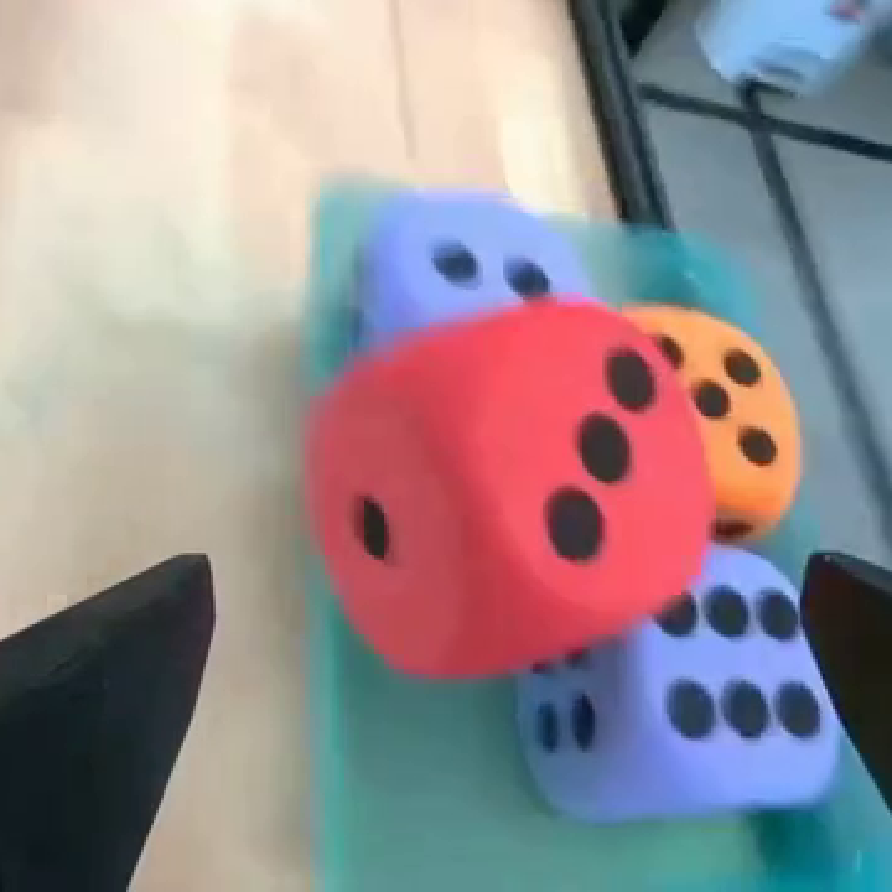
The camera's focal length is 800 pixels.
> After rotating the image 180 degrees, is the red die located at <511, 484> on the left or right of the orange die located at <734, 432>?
right
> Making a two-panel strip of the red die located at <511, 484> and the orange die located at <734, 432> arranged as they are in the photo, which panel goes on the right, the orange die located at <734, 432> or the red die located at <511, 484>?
the orange die
